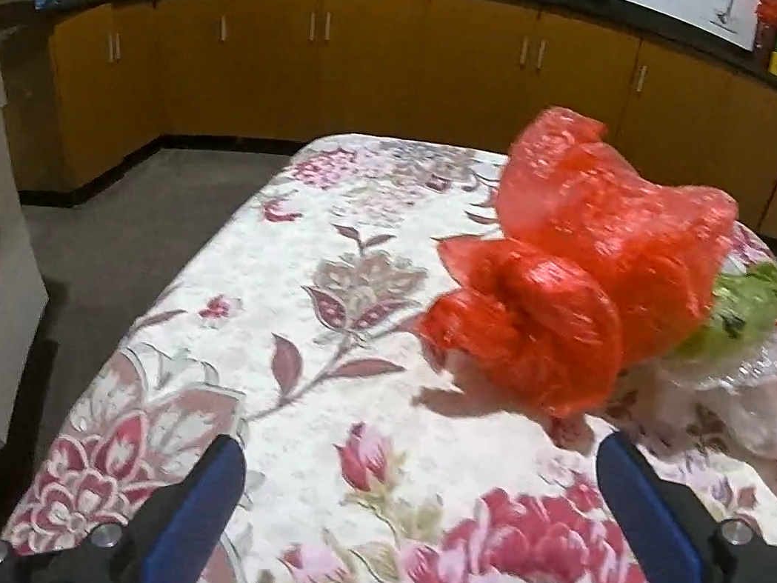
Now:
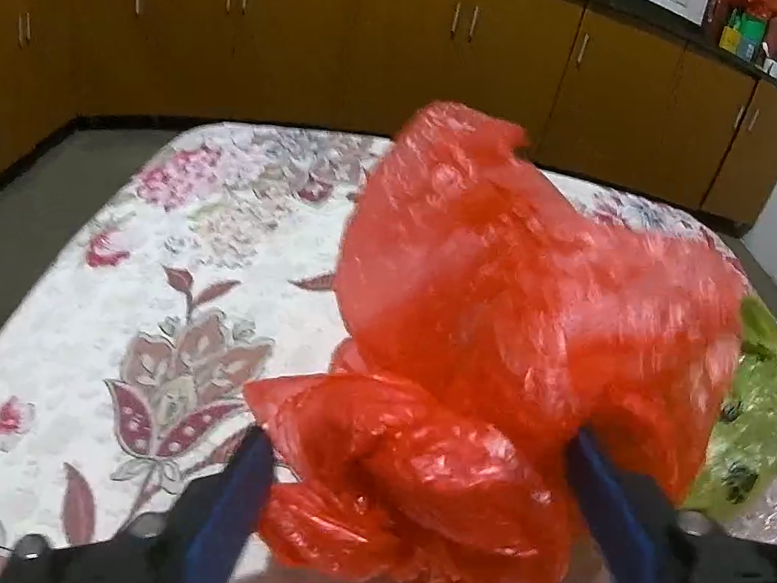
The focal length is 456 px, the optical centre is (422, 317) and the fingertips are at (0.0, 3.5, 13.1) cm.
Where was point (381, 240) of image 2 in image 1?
[523, 180]
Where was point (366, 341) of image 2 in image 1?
[511, 232]
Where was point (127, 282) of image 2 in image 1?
[305, 231]
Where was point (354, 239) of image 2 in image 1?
[506, 181]
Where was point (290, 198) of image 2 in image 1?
[420, 187]
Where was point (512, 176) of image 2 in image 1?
[598, 150]
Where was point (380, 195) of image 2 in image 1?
[517, 154]
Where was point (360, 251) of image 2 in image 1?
[510, 187]
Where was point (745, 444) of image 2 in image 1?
[738, 306]
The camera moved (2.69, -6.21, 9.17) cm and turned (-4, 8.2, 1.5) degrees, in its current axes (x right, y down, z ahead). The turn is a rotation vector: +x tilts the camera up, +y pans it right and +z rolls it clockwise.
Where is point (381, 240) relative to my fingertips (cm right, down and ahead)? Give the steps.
Match in image 1: (523, 180)
Lens distortion: too large to triangulate
Estimated depth ≈ 12.0 cm
Right of the camera = (x − centre x) × depth / focal length = (381 − 422) × 12.0 / 456 = -1.1 cm
Down from the camera = (y − centre y) × depth / focal length = (240 − 317) × 12.0 / 456 = -2.0 cm
Offset = (right, down, depth) − fingertips = (-1.1, -2.0, 12.0) − (0.0, 3.5, 13.1) = (-1.1, -5.5, -1.1) cm
If I closed now, would that point be between the fingertips? no
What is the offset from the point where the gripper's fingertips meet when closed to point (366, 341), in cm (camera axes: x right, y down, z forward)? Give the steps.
Match in image 1: (511, 232)
Lens distortion: small
With the camera's turn undone = (511, 232) rotated by (4, -8.2, -1.5) degrees = (443, 199)
Parallax in y = 199 − 341 = -142 px
Pixels from centre = 199 − 317 = -118 px
Depth = (focal length × move down − pixels from centre × move ahead) / parallax = (456 × (-6.21) − (-118) × 9.17) / (-142) = (-2831.76 − (-1082.06)) / (-142) = -1749.7 / (-142) = 12.3 cm
Right of the camera = (x − centre x) × depth / focal length = (366 − 422) × 12.3 / 456 = -1.5 cm
Down from the camera = (y − centre y) × depth / focal length = (341 − 317) × 12.3 / 456 = 0.6 cm
Offset = (right, down, depth) − fingertips = (-1.5, 0.6, 12.3) − (0.0, 3.5, 13.1) = (-1.5, -2.9, -0.8) cm
If I closed now, would that point be between the fingertips? no
